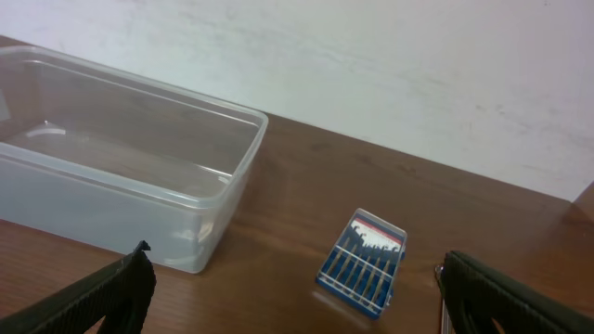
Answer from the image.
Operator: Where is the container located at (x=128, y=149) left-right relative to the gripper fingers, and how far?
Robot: 22.3 centimeters left.
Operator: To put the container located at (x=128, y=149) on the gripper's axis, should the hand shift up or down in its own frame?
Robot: Down.
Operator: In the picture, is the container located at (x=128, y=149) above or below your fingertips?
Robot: Above.
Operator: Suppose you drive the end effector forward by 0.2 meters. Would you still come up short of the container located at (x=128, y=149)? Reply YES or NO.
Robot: YES.
